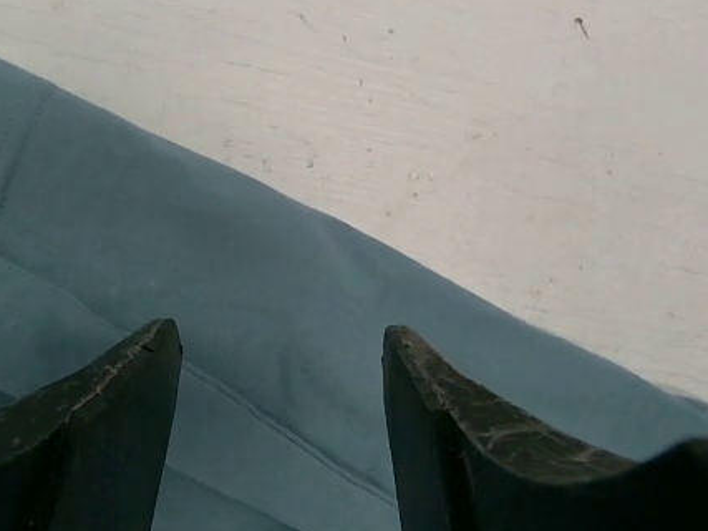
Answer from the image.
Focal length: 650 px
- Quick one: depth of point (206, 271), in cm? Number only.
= 23.4
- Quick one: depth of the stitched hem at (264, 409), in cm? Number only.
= 23.2
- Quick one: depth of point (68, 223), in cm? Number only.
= 22.2
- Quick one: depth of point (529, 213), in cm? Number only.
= 27.5
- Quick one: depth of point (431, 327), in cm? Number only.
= 25.3
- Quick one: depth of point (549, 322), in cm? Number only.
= 27.0
